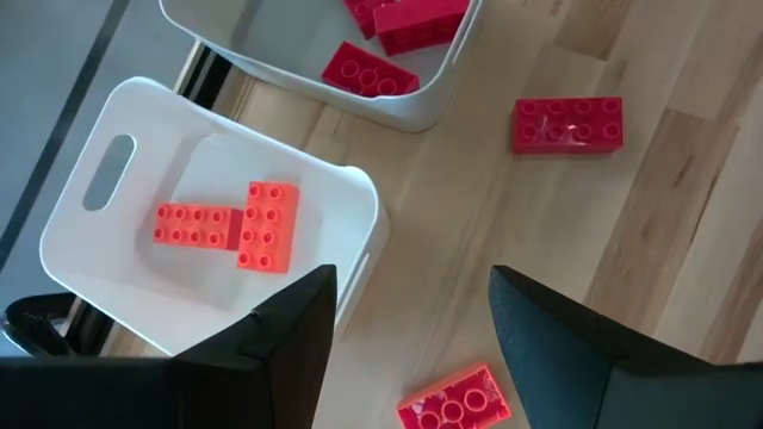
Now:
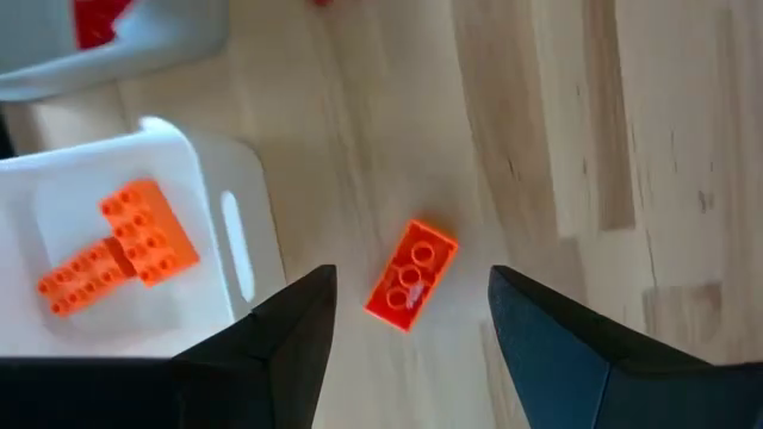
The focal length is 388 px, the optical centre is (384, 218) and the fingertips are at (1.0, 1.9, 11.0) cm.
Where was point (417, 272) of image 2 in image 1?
[461, 412]
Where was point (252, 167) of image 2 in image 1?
[384, 235]
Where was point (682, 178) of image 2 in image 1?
out of view
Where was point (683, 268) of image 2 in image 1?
out of view
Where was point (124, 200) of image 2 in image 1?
[271, 193]
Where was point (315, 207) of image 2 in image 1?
[405, 298]
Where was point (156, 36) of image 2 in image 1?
[392, 108]
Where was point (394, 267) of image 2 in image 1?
[442, 394]
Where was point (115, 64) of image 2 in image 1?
[336, 99]
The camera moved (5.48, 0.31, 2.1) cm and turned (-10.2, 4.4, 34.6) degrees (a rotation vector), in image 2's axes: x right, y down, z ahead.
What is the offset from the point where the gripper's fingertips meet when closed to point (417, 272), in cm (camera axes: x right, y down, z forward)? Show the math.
In image 1: (461, 412)
Lens distortion: small
With the camera's turn undone = (461, 412) rotated by (10.2, -4.4, -34.6) degrees = (498, 271)
Shift in x = 498 - 417 = 81 px
Pixels from centre = 498 - 384 = 114 px
Depth = (focal length * move right - pixels from centre * move ahead) / shift = (388 * 5.48 - 114 * 2.1) / 81 = (2126.24 - 239.4) / 81 = 1886.84 / 81 = 23.3 cm
Right of the camera = (x - centre x) * depth / focal length = (417 - 384) * 23.3 / 388 = 2.0 cm
Down from the camera = (y - centre y) * depth / focal length = (272 - 218) * 23.3 / 388 = 3.2 cm
From the fingertips = (right, down, depth) - fingertips = (2.0, 3.2, 23.3) - (1.0, 1.9, 11.0) = (1.0, 1.3, 12.3) cm
If I closed now, would that point be between the fingertips? no
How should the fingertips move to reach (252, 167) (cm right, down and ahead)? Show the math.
In image 1: (384, 235)
Lens distortion: small
With the camera's turn undone = (384, 235) rotated by (10.2, -4.4, -34.6) degrees = (345, 175)
Shift in x = 345 - 252 = 93 px
Pixels from centre = 345 - 384 = -39 px
Depth = (focal length * move right - pixels from centre * move ahead) / shift = (388 * 5.48 - (-39) * 2.1) / 93 = (2126.24 - (-81.9)) / 93 = 2208.14 / 93 = 23.7 cm
Right of the camera = (x - centre x) * depth / focal length = (252 - 384) * 23.7 / 388 = -8.1 cm
Down from the camera = (y - centre y) * depth / focal length = (167 - 218) * 23.7 / 388 = -3.1 cm
From the fingertips = (right, down, depth) - fingertips = (-8.1, -3.1, 23.7) - (1.0, 1.9, 11.0) = (-9.1, -5.0, 12.7) cm
If I closed now, would that point be between the fingertips? no
